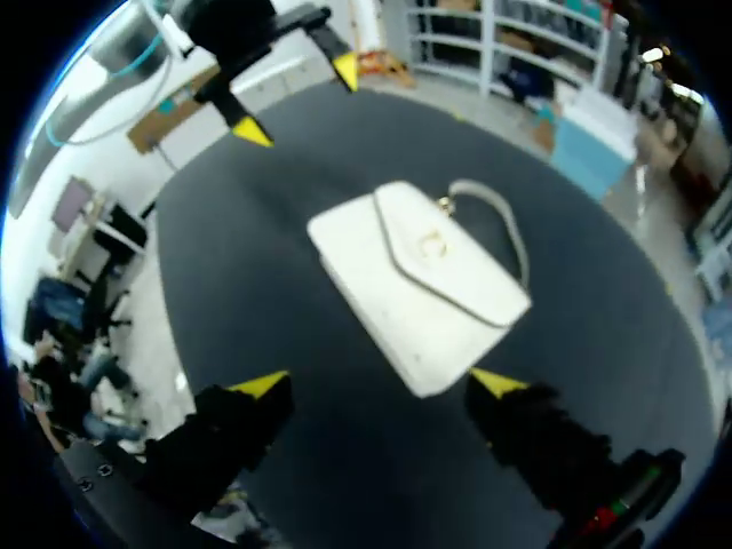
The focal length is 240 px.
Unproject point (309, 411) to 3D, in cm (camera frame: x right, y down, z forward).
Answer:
(-6.7, 12.5, 21.0)

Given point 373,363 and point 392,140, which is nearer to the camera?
point 373,363

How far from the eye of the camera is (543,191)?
0.31 m

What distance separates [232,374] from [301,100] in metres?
0.75

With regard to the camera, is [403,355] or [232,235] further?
[232,235]

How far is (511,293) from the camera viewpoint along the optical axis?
0.19 metres

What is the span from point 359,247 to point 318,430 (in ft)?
0.59

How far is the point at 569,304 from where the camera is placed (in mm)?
228

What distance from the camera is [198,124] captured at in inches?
48.99

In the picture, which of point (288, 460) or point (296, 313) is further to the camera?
point (296, 313)

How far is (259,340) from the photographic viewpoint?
24.8 centimetres

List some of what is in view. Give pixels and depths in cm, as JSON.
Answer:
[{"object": "bag", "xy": [418, 286], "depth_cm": 20.1}]

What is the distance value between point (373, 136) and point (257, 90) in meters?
2.16

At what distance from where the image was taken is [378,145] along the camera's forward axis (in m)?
0.38

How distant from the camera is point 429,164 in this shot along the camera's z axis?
1.141ft

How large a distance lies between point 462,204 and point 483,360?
205 millimetres

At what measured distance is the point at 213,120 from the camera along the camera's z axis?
4.364ft

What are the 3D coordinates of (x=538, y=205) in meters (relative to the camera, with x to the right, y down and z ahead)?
(0.243, -0.119, 0.295)
